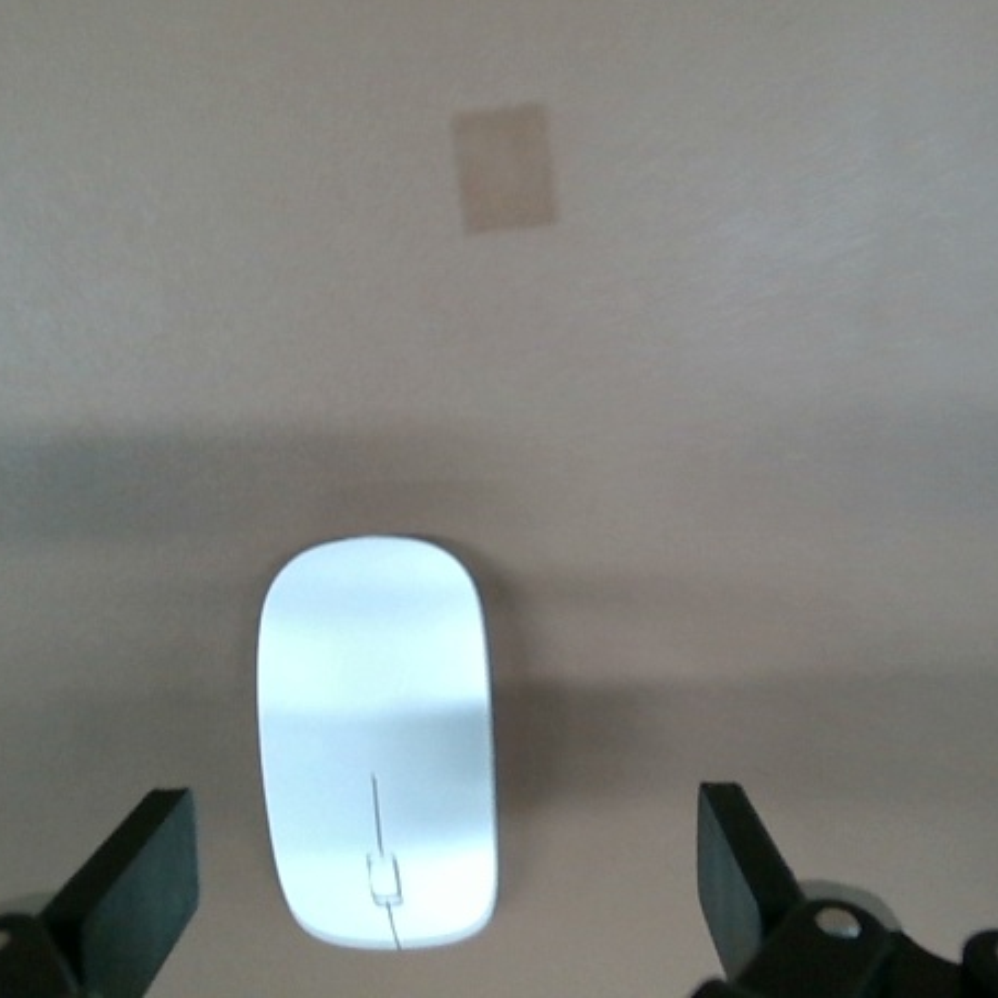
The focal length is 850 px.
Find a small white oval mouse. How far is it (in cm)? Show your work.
Position in the image: (373, 645)
Edge pixels: (366, 539), (387, 948)
Size in pixels = √((387 - 366)² + (948 - 539)²) = 410 px
Actual size ≈ 11.1 cm
Depth = focal length · actual size / size in pixels = 850 · 11.1 / 410 = 23.0 cm
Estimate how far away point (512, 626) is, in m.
0.226
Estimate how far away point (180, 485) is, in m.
0.222
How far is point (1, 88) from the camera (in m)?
0.210
